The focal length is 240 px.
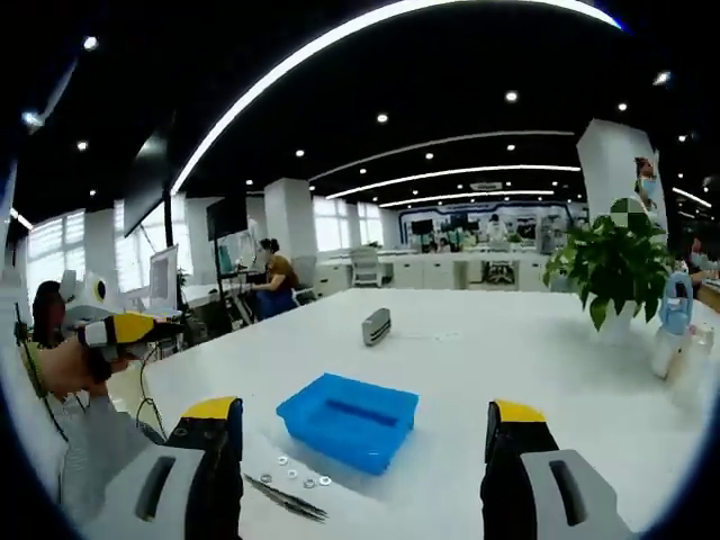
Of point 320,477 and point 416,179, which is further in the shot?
point 416,179

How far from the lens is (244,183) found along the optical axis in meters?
3.64

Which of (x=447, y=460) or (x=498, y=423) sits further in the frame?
(x=447, y=460)

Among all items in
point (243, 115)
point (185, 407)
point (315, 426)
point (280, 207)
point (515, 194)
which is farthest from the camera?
point (515, 194)

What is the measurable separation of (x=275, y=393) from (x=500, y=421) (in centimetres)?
41.6

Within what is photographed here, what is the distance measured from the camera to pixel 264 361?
548mm

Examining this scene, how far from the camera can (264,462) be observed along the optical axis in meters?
0.23

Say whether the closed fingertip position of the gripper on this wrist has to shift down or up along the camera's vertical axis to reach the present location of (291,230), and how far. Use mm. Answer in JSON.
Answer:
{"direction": "up", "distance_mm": 994}

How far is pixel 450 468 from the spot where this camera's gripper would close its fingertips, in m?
0.20

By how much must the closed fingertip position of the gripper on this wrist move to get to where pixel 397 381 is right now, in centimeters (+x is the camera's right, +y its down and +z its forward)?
(6.0, 11.6, 29.0)

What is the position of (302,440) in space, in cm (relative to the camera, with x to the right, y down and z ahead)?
(-8.8, 22.1, 28.2)

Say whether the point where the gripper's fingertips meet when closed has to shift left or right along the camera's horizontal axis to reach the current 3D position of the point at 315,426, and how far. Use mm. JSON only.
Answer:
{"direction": "left", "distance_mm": 65}

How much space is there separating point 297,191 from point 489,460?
432.7cm

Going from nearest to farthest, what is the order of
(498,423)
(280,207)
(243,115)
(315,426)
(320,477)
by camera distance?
(498,423) → (320,477) → (315,426) → (243,115) → (280,207)

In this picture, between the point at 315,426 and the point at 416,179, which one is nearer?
the point at 315,426

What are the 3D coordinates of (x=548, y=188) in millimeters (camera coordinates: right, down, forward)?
(3979, -2113, 3625)

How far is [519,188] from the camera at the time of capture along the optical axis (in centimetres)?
399.2

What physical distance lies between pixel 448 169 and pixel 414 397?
4712 mm

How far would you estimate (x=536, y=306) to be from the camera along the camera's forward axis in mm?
647

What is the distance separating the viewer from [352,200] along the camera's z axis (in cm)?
472.5

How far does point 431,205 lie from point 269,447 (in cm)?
491.1

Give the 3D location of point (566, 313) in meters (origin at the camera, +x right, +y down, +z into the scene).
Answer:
(0.632, 0.083, 0.536)

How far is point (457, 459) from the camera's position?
21.7 cm

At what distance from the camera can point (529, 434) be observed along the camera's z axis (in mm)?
84

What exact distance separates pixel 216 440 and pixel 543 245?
3.30m

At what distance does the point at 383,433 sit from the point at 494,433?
227mm

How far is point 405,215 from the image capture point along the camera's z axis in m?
4.57
